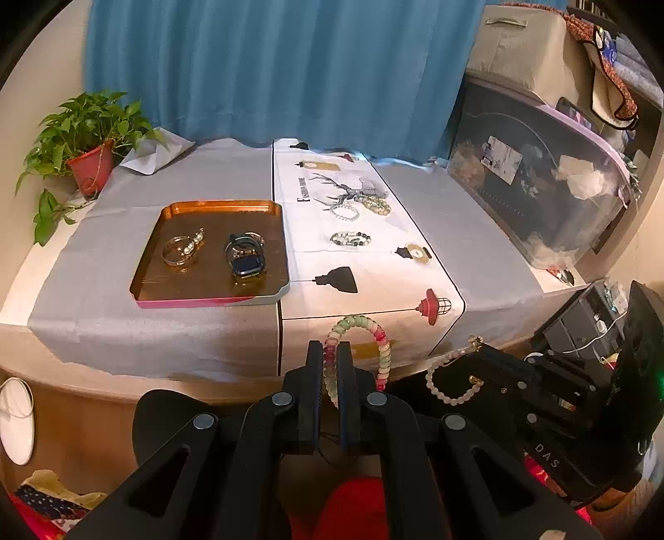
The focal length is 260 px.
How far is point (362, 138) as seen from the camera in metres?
0.745

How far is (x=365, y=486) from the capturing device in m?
0.288

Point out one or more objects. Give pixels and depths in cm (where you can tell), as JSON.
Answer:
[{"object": "orange tray", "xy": [215, 209], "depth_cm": 46.7}, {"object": "large dark storage bin", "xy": [539, 190], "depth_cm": 49.5}, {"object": "blue watch", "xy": [247, 266], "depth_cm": 36.1}, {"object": "pink-and-green bead bracelet", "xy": [376, 331]}, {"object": "potted plant", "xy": [89, 143]}, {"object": "blue curtain", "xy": [270, 70], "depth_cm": 52.9}]

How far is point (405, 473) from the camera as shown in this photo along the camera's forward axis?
4.4 cm

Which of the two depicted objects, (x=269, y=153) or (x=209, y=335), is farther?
(x=269, y=153)

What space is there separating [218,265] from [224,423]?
348mm

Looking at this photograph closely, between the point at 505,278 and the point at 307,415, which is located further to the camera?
the point at 505,278

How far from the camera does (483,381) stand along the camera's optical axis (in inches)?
6.14

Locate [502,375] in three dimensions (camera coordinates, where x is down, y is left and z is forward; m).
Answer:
(0.062, -0.114, 0.133)

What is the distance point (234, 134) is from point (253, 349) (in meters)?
0.711

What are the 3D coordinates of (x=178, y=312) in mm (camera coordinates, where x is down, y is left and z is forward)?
(41, 208, 306)

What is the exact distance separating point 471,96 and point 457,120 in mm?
124

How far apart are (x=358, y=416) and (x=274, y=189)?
566 mm

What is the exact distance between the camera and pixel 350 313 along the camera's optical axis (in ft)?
1.182

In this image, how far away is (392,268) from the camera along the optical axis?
1.446ft

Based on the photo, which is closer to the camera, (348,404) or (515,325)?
(348,404)

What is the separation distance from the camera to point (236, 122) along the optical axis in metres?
0.666

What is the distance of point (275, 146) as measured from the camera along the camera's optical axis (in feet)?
2.484
